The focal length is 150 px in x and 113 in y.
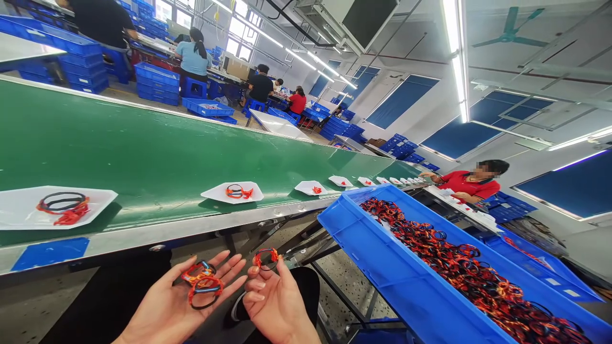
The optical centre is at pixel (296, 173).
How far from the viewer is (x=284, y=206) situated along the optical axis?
1.345 ft

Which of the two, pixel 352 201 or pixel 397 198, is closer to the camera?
pixel 352 201

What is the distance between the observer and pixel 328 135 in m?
4.837

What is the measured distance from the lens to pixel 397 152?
6282 mm

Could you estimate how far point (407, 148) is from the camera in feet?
21.468

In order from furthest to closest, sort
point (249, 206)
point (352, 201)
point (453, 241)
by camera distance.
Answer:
point (453, 241) > point (249, 206) > point (352, 201)

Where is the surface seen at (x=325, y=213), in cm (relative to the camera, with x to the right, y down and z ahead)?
(8.0, 14.7, 40.9)

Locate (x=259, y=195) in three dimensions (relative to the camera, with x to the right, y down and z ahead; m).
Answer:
(-0.096, 0.077, 0.389)

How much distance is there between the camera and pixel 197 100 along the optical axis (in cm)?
236.7

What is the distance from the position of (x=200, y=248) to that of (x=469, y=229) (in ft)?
8.026

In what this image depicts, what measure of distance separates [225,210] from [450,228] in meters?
0.714

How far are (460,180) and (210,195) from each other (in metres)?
2.484

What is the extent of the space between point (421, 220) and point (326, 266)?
0.874 metres

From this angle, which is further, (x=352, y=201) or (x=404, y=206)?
(x=404, y=206)

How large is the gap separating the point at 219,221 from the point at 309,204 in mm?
318

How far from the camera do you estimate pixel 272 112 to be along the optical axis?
2850 mm

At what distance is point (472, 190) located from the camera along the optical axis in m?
1.625

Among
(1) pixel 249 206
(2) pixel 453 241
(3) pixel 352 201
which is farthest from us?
(2) pixel 453 241

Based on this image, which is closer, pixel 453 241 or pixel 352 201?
pixel 352 201

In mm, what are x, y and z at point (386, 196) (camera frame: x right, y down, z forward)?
(379, 133, 631)

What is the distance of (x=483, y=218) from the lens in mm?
1326

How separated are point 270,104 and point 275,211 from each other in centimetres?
471.7

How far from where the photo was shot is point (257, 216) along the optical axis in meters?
0.344
